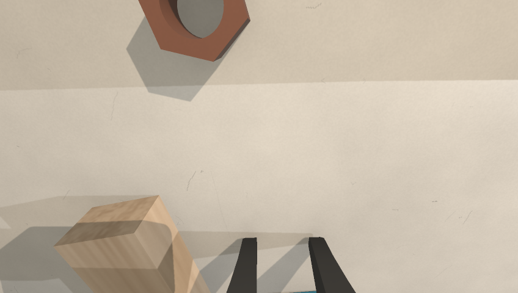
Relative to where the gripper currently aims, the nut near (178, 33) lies 3.4 centimetres left and 9.1 centimetres up.
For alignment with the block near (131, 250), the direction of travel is left.
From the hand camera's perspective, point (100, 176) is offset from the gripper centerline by 3.5 centimetres up.
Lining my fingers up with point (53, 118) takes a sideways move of 9.1 centimetres left.
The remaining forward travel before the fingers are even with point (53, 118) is 0.7 centimetres.
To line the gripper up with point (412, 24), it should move 3.6 centimetres right and 9.3 centimetres up.
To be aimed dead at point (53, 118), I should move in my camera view up.
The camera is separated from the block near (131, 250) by 8.7 centimetres.
